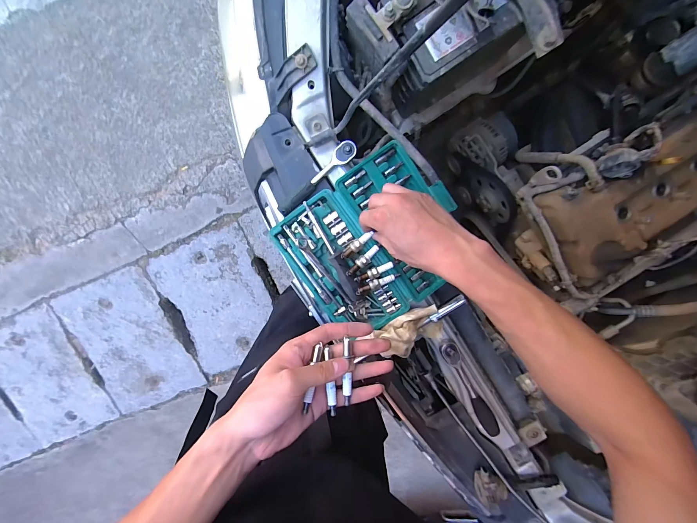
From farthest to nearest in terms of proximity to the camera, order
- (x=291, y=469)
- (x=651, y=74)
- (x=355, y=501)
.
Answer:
(x=651, y=74), (x=291, y=469), (x=355, y=501)

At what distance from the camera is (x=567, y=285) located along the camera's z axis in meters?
0.600

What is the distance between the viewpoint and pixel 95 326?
157.7 cm

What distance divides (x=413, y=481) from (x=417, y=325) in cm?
199.5

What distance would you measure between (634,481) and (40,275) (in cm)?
221.9

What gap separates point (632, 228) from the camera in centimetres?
56.2

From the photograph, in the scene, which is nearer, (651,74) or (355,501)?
(355,501)

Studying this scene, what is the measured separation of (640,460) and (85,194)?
6.648 feet

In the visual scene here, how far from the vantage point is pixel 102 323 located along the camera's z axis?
5.129ft

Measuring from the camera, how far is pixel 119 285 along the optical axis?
151.1 cm

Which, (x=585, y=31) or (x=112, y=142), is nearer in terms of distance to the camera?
(x=585, y=31)

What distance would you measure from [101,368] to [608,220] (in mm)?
2227

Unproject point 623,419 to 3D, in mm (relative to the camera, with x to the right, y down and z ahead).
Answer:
(249, 144, 269)

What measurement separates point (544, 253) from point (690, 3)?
515mm

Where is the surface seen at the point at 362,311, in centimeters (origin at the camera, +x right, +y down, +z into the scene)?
(2.2, 8.2, 48.8)

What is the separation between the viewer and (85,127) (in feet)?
4.639

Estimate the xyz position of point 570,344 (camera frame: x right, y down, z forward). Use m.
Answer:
(0.215, 0.080, 0.287)

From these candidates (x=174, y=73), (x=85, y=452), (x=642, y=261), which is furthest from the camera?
(x=85, y=452)

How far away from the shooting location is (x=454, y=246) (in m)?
0.326

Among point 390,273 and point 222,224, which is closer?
point 390,273

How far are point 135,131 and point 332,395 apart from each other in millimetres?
1644

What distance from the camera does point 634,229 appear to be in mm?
560

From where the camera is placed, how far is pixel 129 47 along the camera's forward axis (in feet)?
4.414
